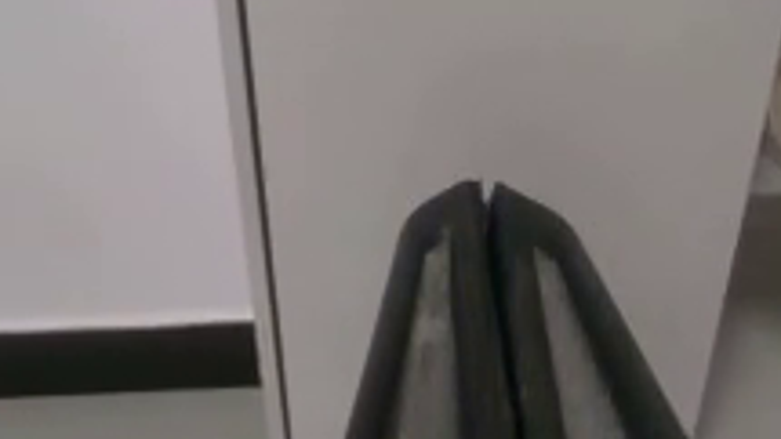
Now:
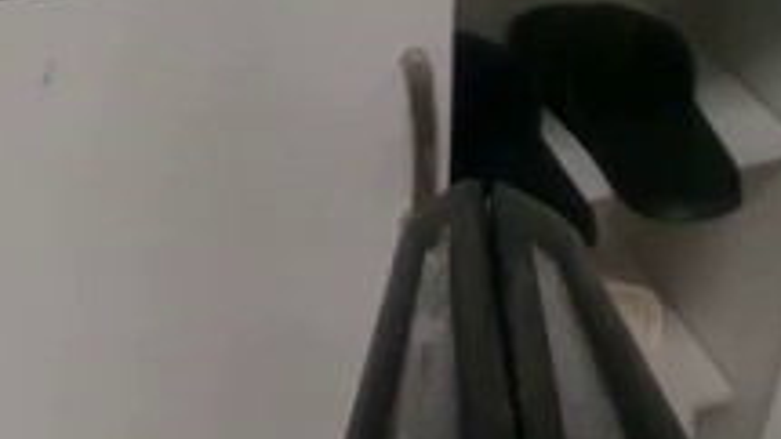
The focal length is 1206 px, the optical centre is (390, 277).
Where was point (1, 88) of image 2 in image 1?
out of view
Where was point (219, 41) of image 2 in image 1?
out of view
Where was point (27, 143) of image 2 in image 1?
out of view
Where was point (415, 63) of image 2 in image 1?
out of view
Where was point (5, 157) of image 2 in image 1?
out of view
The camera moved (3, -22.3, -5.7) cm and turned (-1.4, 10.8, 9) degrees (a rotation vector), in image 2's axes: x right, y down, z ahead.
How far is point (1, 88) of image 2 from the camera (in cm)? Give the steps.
Same point in image 1: out of view, so can't triangulate
Estimated depth ≈ 43.0 cm
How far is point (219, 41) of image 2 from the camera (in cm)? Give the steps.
Same point in image 1: out of view, so can't triangulate
Estimated depth ≈ 44.9 cm
